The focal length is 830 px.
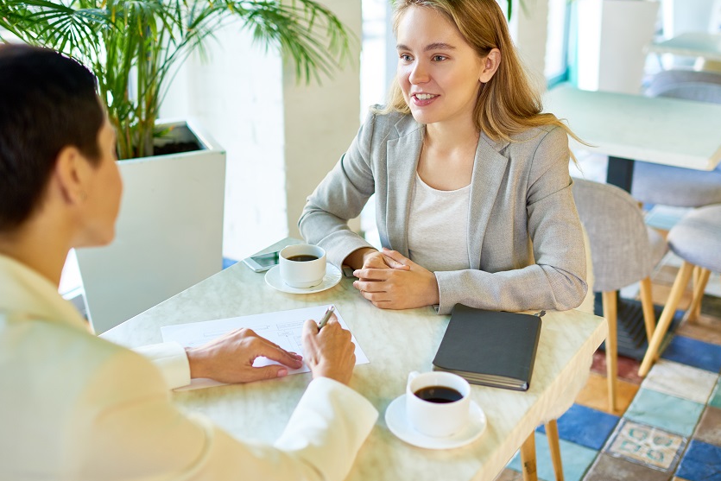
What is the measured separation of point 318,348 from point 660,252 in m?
1.68

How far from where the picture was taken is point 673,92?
136 inches

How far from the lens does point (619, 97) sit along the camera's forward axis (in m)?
3.30

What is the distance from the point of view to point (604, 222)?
2.41 m

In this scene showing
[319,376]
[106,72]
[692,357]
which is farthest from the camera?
[692,357]

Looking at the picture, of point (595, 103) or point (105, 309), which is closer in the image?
point (105, 309)

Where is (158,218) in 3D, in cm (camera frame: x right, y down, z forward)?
(-60, -6, 250)

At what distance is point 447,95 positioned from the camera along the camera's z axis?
1.70 meters

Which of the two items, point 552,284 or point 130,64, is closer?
point 552,284

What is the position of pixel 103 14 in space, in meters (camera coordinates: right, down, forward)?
(-0.64, -0.57, 2.08)

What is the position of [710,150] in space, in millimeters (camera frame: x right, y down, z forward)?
(1108, -285, 2615)

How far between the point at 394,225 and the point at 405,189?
0.09 metres

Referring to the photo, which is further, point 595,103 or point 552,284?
point 595,103

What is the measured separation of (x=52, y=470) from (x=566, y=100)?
9.22 ft

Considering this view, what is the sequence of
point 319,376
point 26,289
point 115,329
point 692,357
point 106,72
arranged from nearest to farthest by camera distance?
point 26,289, point 319,376, point 115,329, point 106,72, point 692,357

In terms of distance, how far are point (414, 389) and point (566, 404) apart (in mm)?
590

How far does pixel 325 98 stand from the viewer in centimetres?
330

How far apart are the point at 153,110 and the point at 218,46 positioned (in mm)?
819

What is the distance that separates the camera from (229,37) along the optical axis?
3190mm

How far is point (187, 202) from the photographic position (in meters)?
2.54

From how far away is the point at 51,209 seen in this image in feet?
2.85

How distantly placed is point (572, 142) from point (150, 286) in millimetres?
1971

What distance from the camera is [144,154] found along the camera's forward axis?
2534 millimetres
